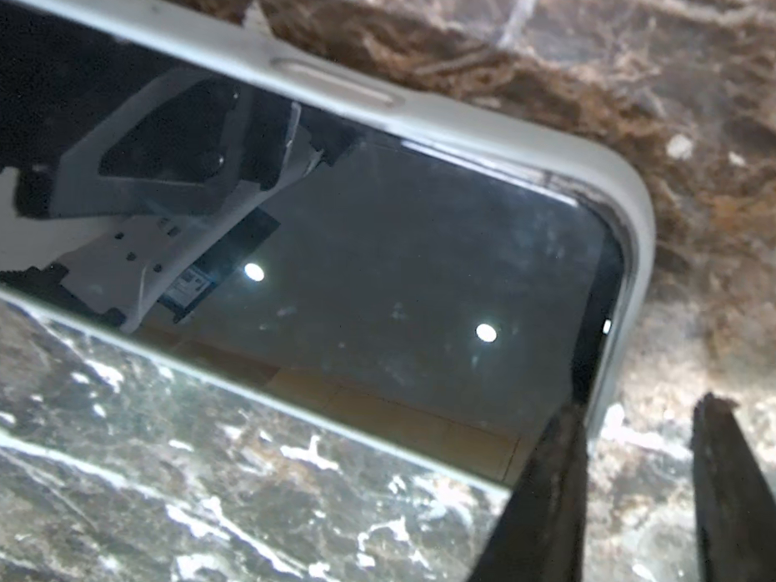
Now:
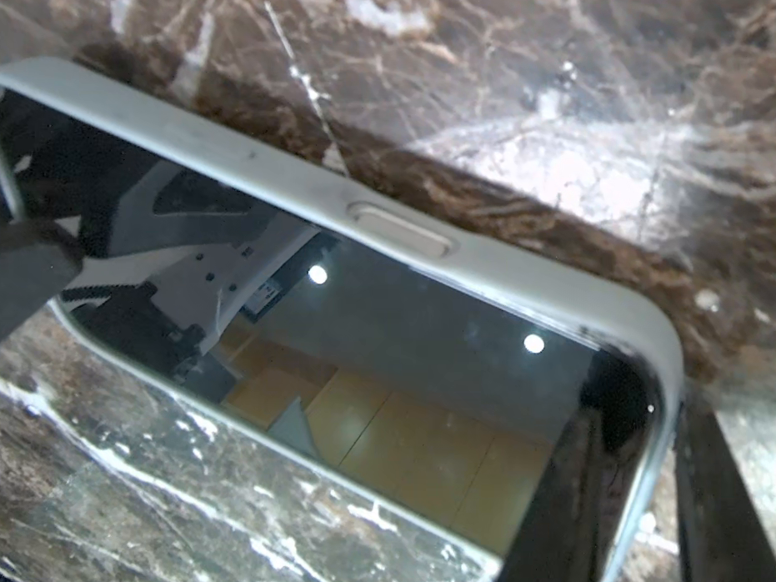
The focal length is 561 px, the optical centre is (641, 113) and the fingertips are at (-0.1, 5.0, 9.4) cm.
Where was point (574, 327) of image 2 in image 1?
[536, 173]
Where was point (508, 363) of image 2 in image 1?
[460, 229]
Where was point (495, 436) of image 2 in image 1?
[450, 322]
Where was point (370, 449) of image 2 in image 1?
[308, 362]
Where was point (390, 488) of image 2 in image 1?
[331, 408]
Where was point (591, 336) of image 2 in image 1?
[555, 183]
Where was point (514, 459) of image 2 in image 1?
[472, 350]
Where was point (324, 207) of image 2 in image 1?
[242, 58]
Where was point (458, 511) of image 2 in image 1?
[411, 423]
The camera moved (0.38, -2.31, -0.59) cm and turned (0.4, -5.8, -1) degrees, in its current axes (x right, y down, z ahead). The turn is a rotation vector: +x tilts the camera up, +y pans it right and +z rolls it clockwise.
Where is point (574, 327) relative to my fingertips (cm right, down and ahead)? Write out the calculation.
Same point in image 1: (536, 173)
Lens distortion: small
With the camera's turn undone = (536, 173) rotated by (-0.4, 5.8, 1) degrees = (593, 175)
Disparity in y = 175 - 327 = -152 px
Pixels from centre = 175 - 113 = 62 px
Depth = (focal length * move down - pixels from centre * move ahead) / disparity = (561 * (-2.31) - 62 * (-0.59)) / (-152) = (-1295.91 - (-36.58)) / (-152) = -1259.33 / (-152) = 8.3 cm
Right of the camera ~ -1.0 cm
Down from the camera ~ 3.0 cm
From the fingertips = (right, down, depth) - fingertips = (-1.0, 3.0, 8.3) - (-0.1, 5.0, 9.4) = (-0.9, -2.0, -1.1) cm
If I closed now, would that point be between the fingertips? no
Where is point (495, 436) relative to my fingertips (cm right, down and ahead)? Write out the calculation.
Same point in image 1: (450, 322)
Lens distortion: small
With the camera's turn undone = (450, 322) rotated by (-0.4, 5.8, 1) degrees = (508, 318)
Disparity in y = 318 - 436 = -118 px
Pixels from centre = 318 - 113 = 205 px
Depth = (focal length * move down - pixels from centre * move ahead) / disparity = (561 * (-2.31) - 205 * (-0.59)) / (-118) = (-1295.91 - (-120.95)) / (-118) = -1174.96 / (-118) = 10.0 cm
Right of the camera ~ -2.6 cm
Down from the camera ~ 5.4 cm
From the fingertips = (right, down, depth) - fingertips = (-2.6, 5.4, 10.0) - (-0.1, 5.0, 9.4) = (-2.5, 0.4, 0.6) cm
If I closed now, would that point be between the fingertips? maybe
